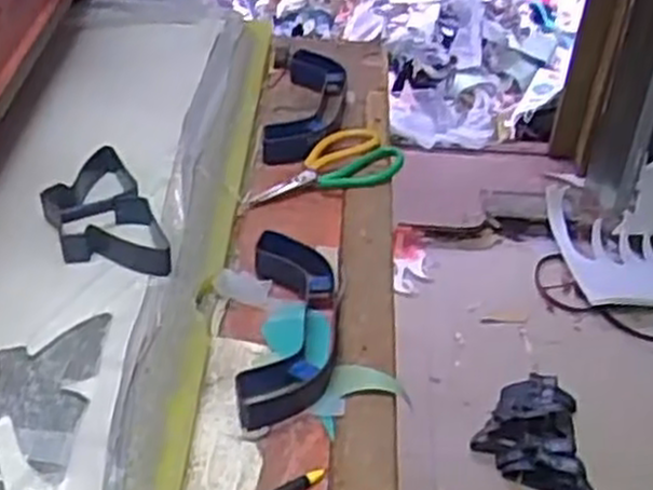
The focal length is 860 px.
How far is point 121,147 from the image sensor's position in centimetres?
120.7

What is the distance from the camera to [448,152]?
9.229 ft

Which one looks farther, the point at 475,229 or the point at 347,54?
the point at 475,229

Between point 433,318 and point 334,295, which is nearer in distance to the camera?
point 334,295

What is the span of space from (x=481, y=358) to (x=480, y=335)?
0.093 m

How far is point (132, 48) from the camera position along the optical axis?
1271 millimetres

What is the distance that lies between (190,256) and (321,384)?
0.692 feet

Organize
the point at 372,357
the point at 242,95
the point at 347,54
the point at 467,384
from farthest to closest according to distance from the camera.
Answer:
the point at 467,384
the point at 347,54
the point at 242,95
the point at 372,357

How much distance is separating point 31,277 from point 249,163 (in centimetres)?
33.0

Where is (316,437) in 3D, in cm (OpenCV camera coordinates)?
(-0.8, 16.2, 72.8)

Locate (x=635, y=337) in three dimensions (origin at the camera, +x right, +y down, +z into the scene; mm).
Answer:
(773, 231, 2202)

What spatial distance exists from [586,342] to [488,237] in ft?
1.585

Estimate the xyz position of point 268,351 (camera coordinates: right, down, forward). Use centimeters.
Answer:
(-5.3, 9.7, 78.7)

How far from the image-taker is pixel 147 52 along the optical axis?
127.1cm

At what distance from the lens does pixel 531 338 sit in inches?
86.19

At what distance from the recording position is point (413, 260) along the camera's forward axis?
2.414 metres

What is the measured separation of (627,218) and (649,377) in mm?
577

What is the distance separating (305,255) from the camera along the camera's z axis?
2.846 ft

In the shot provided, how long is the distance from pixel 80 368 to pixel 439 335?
4.968ft

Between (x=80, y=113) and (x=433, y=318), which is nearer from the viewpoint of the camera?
(x=80, y=113)

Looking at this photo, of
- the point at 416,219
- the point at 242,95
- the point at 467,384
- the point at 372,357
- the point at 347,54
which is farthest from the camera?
the point at 416,219

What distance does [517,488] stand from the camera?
1814 mm

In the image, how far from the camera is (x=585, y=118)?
108.37 inches
